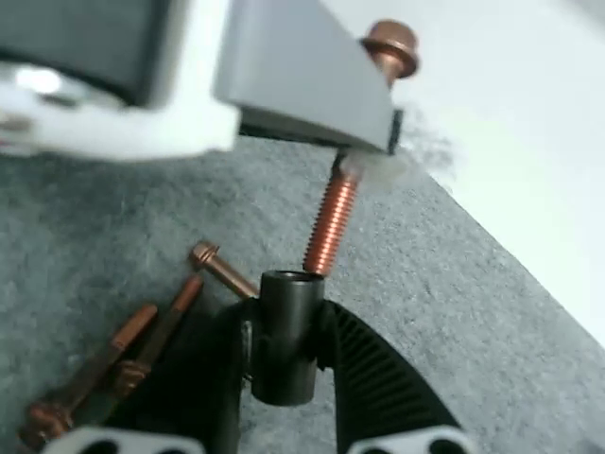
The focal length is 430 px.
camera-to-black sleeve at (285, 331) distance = 4 inches
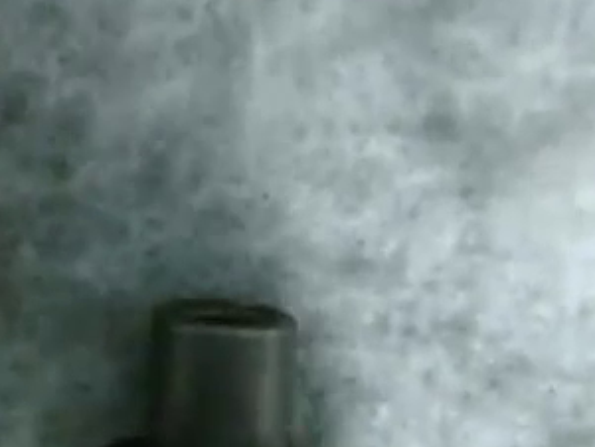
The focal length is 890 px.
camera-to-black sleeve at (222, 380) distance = 4 inches
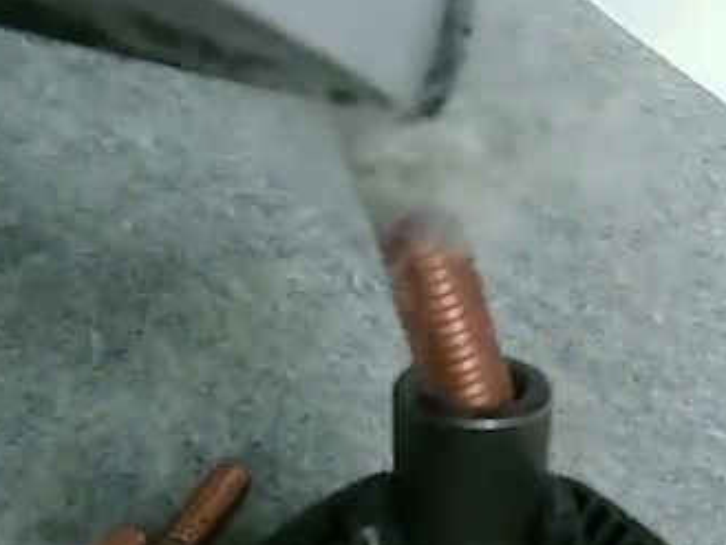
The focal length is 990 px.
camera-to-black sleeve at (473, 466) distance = 4 inches
